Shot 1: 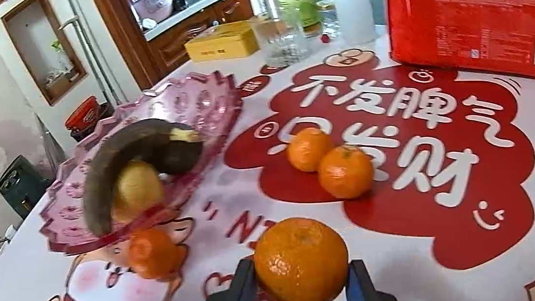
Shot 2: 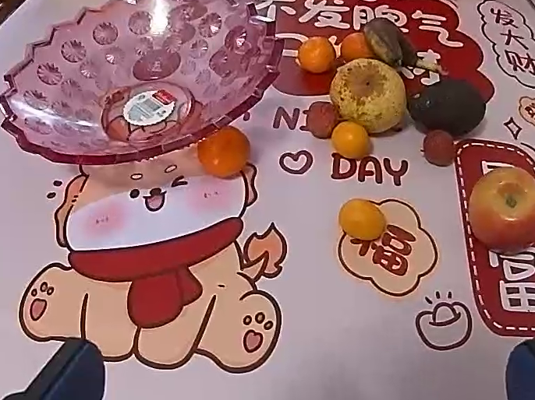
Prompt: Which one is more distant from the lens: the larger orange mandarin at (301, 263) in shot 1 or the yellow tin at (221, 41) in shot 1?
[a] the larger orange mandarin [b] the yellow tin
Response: b

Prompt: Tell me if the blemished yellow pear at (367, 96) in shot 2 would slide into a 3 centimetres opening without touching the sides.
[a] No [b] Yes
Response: a

